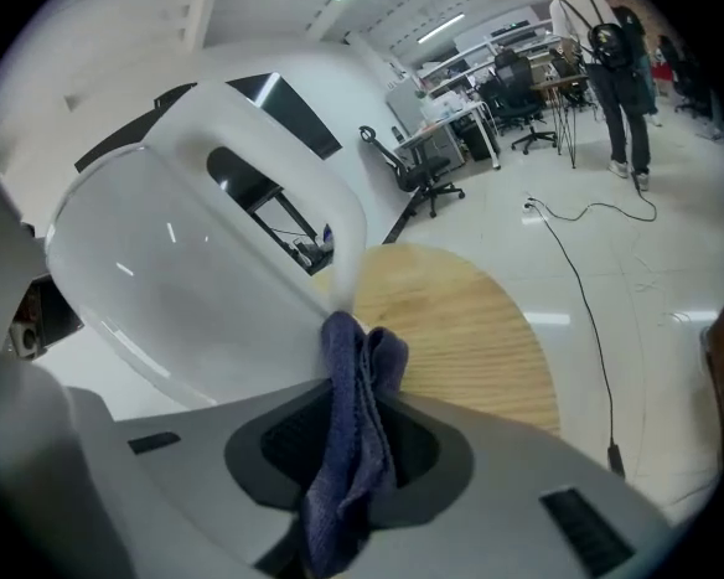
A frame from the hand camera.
### what is distance of the cloth seen at [353, 433] to the camera
A. 8.0 centimetres
B. 4.0 centimetres
A.

### Is the point at [486, 362] less than 8 centimetres away from where the picture was taken?
A. Yes
B. No
B.

### What distance separates the cloth seen at [353, 433] from the point at [415, 353]?
A. 8.2 centimetres
B. 14.1 centimetres
A.

### Does the gap between the lens and the point at [415, 353] exceed 9 centimetres?
A. Yes
B. No
A.

### Is the point at [507, 274] nearer to the camera than the point at [210, 159], or the other way round?
A. the point at [507, 274]
B. the point at [210, 159]
B.

### The point at [418, 287] is how far from the camera?
A. 19.7 centimetres
B. 13.9 centimetres
C. 9.8 centimetres
A.

